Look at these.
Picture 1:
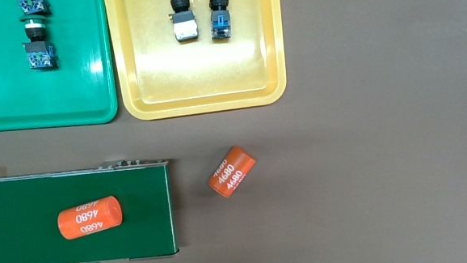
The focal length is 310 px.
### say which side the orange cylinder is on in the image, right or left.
Left

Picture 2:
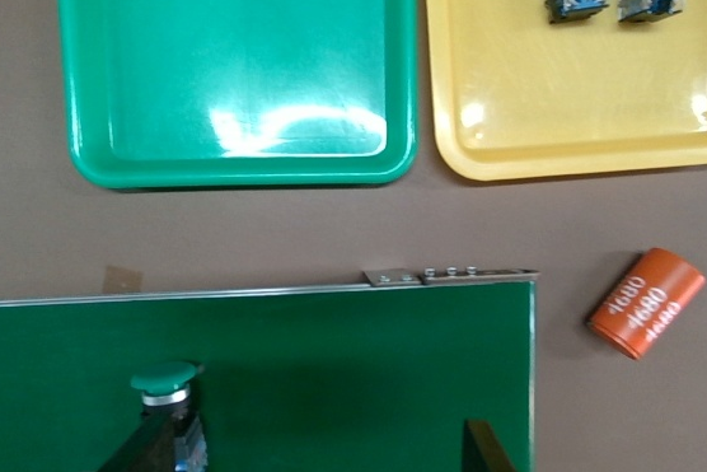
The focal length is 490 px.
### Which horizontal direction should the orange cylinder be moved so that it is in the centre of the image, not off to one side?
Left

